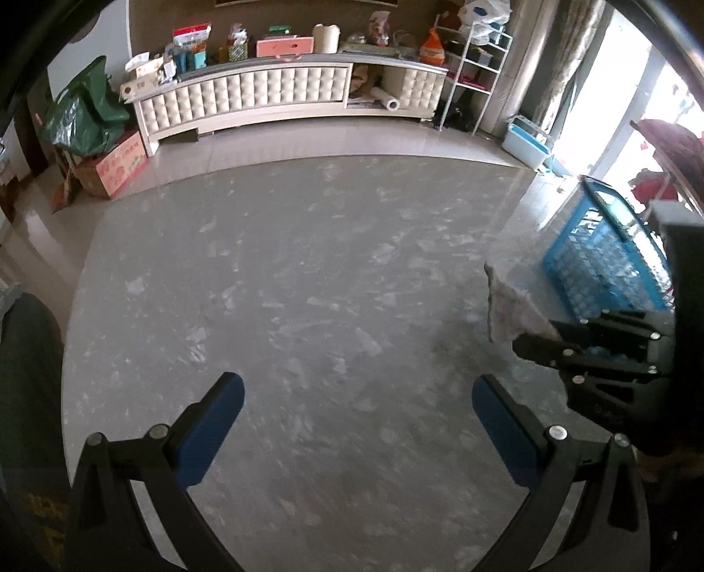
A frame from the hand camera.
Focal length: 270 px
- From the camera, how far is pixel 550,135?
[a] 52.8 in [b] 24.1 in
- a
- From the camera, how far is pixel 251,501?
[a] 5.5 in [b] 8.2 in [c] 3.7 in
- a
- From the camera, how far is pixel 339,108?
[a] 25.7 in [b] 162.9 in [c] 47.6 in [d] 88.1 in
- c
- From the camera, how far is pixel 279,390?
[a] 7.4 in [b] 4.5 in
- a
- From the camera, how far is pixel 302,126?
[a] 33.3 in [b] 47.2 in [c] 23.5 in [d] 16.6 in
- b
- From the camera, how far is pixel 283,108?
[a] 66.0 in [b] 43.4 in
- b
